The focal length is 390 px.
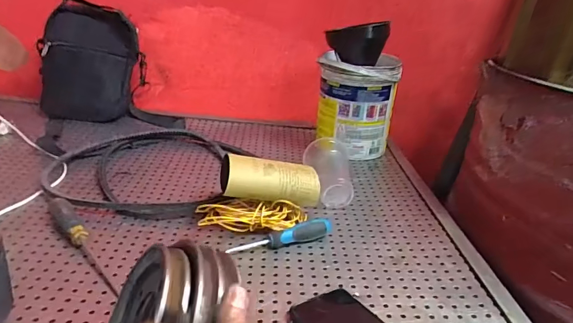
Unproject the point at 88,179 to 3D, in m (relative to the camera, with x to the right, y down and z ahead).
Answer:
(-0.351, 0.031, 0.696)

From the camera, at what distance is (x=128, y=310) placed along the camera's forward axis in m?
0.333

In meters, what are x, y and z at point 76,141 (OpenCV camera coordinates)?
(-0.429, -0.040, 0.804)

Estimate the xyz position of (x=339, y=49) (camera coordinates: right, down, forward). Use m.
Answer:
(0.106, -0.223, 0.782)

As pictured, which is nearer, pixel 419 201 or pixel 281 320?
pixel 281 320

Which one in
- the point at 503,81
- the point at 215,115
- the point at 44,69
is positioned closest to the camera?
the point at 503,81

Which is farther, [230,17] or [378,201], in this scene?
[230,17]

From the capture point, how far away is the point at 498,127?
0.640 metres

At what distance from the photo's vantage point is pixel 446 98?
103.6 cm

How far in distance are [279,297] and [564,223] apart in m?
0.410

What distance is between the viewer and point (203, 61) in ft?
3.368

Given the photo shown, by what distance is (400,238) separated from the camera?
603mm

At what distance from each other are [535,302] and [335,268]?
13.99 inches

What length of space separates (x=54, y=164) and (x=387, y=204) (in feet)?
1.948

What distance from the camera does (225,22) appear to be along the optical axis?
99.1 centimetres

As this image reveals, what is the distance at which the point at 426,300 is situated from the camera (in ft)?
1.569

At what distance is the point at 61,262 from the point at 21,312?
8.9cm

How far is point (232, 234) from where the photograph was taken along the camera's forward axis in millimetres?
581

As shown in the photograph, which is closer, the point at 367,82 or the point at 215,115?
the point at 367,82

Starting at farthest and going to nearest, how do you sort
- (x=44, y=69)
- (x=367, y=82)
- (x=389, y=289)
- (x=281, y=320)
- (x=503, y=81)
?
(x=44, y=69), (x=367, y=82), (x=503, y=81), (x=389, y=289), (x=281, y=320)

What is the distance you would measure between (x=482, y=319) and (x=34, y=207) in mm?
641

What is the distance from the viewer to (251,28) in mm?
992

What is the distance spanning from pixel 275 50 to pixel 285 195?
52.6 centimetres
